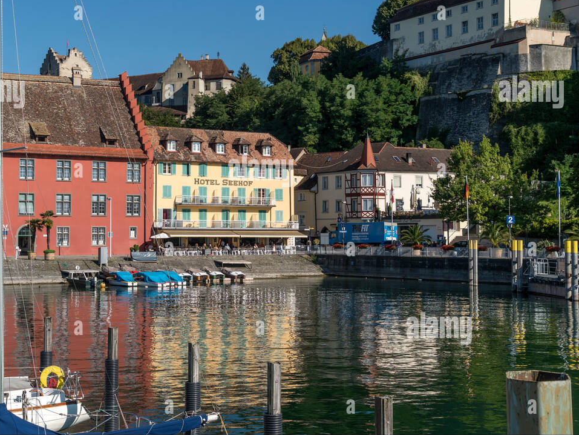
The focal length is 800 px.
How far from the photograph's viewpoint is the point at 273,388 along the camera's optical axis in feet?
46.1

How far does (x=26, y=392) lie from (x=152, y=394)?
18.8 feet

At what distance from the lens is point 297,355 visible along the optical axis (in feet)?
104

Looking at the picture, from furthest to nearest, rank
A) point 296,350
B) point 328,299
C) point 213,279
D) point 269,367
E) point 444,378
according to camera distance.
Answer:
point 213,279 > point 328,299 > point 296,350 > point 444,378 > point 269,367

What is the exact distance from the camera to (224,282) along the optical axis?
71.7 metres

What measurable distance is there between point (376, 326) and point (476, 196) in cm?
4321

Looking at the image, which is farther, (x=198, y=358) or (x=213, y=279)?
(x=213, y=279)

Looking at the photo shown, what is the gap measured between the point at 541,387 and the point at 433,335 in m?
30.9

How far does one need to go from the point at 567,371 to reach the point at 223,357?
12.6 metres

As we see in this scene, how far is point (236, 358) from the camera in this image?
1214 inches

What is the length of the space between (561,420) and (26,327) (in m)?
31.2

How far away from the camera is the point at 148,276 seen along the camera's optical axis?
2588 inches

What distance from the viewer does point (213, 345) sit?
112ft

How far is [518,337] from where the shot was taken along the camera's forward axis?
36.3 meters

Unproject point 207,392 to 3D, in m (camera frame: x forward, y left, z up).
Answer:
(24.21, 2.50, -5.31)

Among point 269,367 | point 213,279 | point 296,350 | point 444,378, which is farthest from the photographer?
point 213,279

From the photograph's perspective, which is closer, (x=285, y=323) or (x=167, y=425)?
(x=167, y=425)

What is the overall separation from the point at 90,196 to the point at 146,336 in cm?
4256

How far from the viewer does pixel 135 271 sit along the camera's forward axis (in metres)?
68.4

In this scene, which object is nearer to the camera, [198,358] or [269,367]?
[269,367]

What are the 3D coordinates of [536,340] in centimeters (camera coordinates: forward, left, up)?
(3529, -1078, -534)

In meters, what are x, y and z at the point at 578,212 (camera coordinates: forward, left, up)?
(66.98, -23.96, 0.39)

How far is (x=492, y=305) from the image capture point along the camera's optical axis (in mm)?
50409
